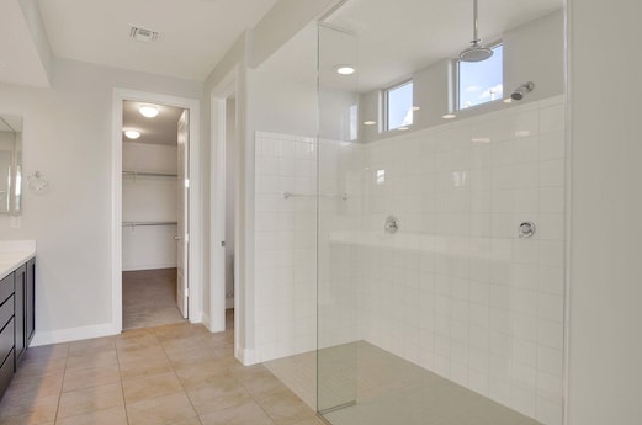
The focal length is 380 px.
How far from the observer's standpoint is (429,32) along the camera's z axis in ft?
8.11

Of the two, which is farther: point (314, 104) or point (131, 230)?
point (131, 230)

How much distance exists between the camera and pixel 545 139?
2.13 metres

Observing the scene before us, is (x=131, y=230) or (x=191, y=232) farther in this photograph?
(x=131, y=230)

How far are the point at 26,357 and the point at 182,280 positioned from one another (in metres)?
1.53

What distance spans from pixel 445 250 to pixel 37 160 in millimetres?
3529

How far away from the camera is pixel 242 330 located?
303cm

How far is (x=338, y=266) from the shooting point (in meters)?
2.82

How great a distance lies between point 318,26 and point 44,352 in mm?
3372

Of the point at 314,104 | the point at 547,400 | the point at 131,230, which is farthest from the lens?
the point at 131,230

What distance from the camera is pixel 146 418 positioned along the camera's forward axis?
2.18 meters

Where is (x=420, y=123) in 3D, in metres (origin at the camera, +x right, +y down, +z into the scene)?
(0.72, -0.64, 2.78)

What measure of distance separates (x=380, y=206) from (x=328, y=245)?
1.63 feet

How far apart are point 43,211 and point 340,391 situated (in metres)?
3.00

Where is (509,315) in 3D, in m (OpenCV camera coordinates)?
(1.14, 0.63, 2.34)

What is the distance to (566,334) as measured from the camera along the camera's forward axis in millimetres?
1073

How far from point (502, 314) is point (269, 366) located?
1.72m

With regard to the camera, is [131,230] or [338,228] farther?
[131,230]

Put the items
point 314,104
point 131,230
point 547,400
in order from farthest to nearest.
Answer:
point 131,230
point 314,104
point 547,400

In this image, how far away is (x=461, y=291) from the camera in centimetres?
260

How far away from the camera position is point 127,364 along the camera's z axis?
2948mm

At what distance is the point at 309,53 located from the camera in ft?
9.15

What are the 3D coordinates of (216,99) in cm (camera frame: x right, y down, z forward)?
(-103, -111, 373)
